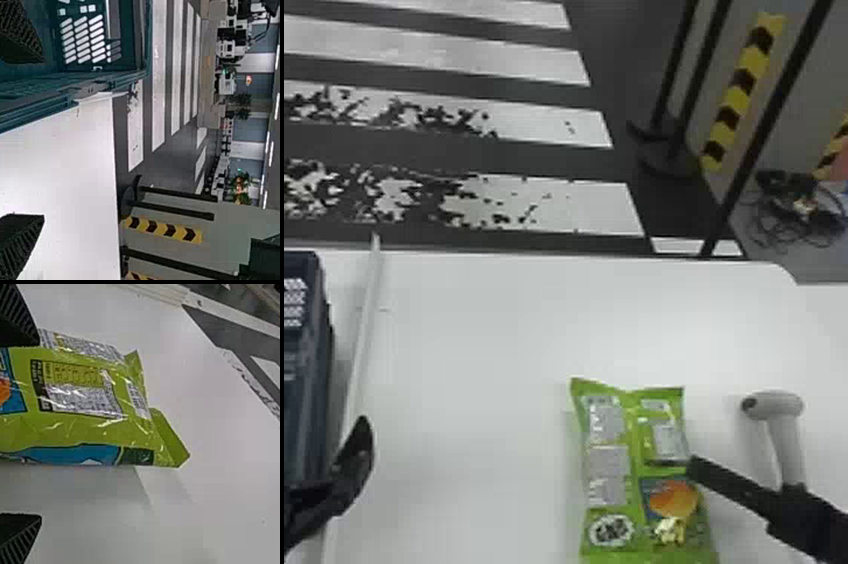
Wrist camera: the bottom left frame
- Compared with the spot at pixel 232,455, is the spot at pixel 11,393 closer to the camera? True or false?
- true
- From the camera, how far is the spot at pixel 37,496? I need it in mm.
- 215 mm
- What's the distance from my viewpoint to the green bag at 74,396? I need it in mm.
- 224 mm
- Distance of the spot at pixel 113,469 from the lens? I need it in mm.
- 266 mm
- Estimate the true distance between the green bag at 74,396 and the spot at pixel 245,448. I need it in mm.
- 264 mm
